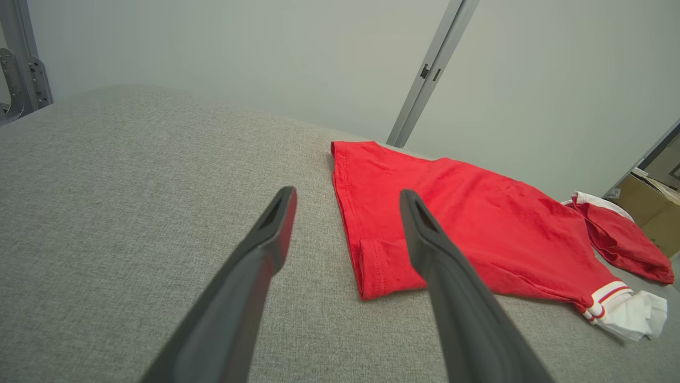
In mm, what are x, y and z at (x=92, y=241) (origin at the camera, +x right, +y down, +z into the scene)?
(-174, 39, 177)

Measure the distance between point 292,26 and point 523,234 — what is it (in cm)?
61.6

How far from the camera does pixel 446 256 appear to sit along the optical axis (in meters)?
0.08

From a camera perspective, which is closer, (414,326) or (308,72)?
(414,326)

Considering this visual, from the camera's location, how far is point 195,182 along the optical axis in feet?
0.82

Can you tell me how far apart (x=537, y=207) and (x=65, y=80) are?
41.26 inches

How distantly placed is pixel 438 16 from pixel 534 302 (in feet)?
2.10

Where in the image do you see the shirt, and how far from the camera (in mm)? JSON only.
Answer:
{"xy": [478, 223], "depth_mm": 336}

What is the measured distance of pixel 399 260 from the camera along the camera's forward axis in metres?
0.23

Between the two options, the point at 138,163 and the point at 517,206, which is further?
the point at 517,206

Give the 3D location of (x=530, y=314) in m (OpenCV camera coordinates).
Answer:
(0.191, 0.128, 0.250)

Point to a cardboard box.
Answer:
(654, 207)

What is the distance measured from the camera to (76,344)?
5.32 inches

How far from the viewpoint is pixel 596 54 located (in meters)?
0.68

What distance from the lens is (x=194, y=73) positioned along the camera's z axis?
0.63 metres

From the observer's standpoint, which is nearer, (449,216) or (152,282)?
(152,282)

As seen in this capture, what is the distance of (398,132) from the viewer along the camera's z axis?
78.3 cm

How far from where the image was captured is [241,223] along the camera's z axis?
0.23 metres

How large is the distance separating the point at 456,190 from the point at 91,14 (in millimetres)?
826
